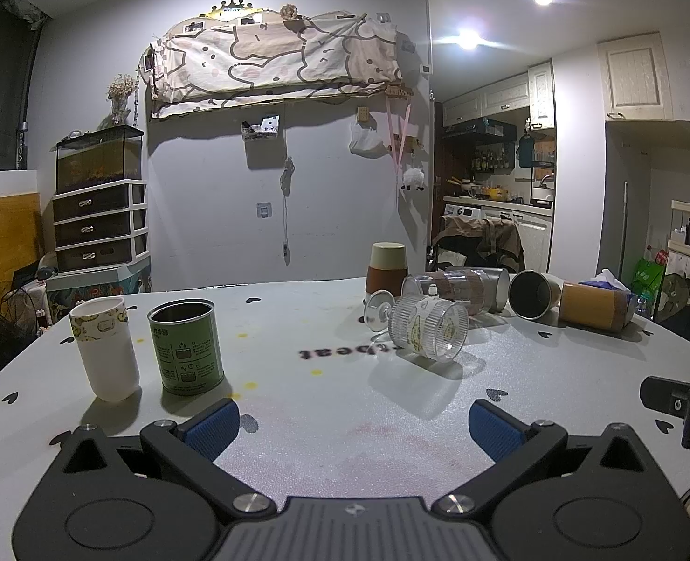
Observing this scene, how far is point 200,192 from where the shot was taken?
1207 millimetres

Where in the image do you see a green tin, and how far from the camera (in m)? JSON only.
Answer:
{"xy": [186, 347], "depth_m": 0.312}

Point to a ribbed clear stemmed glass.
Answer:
[425,326]

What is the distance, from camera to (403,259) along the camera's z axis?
57.3cm

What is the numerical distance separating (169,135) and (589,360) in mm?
1401

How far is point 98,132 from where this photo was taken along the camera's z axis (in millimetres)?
903

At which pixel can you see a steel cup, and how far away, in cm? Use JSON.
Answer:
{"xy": [534, 294], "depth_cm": 53.4}

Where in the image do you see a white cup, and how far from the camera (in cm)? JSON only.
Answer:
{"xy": [104, 349], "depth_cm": 27.5}

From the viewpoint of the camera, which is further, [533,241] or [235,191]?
[533,241]

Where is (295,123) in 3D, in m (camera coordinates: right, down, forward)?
(-0.184, -0.592, 1.209)

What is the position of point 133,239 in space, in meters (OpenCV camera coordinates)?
(-0.714, -0.157, 1.025)

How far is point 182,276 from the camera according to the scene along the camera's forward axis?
4.151 ft

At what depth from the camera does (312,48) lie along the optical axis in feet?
3.658

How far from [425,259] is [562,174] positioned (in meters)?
1.221

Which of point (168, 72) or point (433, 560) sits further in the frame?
point (168, 72)

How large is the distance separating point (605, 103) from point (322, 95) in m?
1.503

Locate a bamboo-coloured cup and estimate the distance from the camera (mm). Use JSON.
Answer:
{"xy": [593, 305], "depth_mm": 469}

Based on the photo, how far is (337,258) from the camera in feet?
4.495

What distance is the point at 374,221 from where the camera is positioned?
1362 millimetres

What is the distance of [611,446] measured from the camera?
0.219 feet

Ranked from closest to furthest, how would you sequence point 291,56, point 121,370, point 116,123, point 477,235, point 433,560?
point 433,560
point 121,370
point 116,123
point 291,56
point 477,235

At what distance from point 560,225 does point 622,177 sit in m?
0.532
